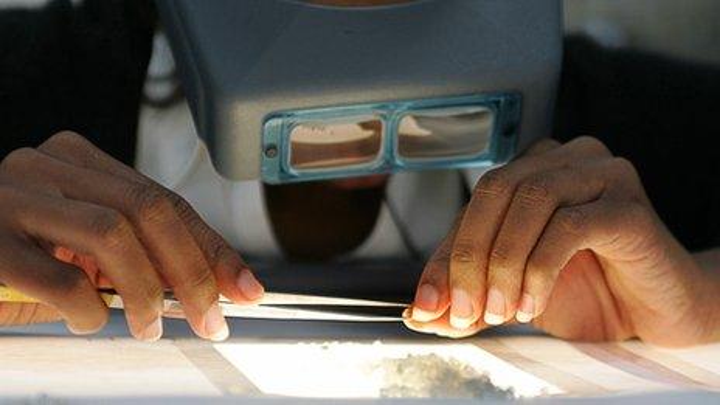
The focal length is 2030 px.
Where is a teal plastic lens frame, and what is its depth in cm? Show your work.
Location: (388, 143)
Edges: (261, 152), (519, 124)
Size in pixels = √((519 − 261)² + (152 − 124)²) = 260 px
True size ≈ 9.6 cm
Distance = focal length × true size / size in pixels = 2030 × 9.6 / 260 = 75.0 cm
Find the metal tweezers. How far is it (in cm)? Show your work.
Location: (295, 309)
Edges: (106, 300), (404, 309)
Size in pixels = √((404 − 106)² + (309 − 300)²) = 298 px
True size ≈ 11.2 cm
Distance = focal length × true size / size in pixels = 2030 × 11.2 / 298 = 76.3 cm
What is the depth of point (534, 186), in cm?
74.6
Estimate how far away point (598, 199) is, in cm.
77.0
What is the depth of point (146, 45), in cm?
88.9
